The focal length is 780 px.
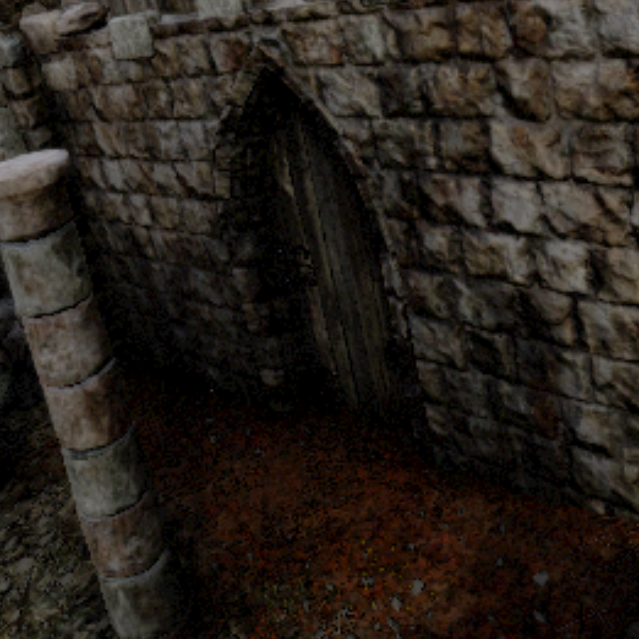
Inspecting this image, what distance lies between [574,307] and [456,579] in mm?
2180

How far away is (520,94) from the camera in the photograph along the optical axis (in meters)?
5.04

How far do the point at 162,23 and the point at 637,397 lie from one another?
520 centimetres

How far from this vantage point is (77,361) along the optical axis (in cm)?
527

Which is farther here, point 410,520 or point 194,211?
point 194,211

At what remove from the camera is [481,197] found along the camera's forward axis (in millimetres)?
5610

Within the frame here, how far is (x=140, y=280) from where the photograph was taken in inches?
370

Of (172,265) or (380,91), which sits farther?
(172,265)

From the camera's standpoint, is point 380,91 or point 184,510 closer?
point 380,91

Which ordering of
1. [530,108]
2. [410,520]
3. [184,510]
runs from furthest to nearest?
[184,510]
[410,520]
[530,108]

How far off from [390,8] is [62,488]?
6.06m

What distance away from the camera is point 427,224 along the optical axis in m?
6.04

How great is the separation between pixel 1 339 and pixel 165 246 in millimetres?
4471

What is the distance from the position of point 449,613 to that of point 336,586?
0.92m

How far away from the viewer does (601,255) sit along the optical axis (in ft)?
17.2

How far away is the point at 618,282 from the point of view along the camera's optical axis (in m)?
5.25

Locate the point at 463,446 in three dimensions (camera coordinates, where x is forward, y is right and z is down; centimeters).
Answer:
(688, 120, 100)

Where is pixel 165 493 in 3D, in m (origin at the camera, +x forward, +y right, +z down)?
(8.04, -1.52, 1.63)

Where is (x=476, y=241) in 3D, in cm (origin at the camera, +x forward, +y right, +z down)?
(582, 115, -61)

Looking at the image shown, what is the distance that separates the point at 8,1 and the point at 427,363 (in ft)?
22.7

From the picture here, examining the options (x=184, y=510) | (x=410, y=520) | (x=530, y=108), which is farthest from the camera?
(x=184, y=510)

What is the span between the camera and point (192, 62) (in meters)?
6.98

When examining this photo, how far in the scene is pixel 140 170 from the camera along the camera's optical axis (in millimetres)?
8282
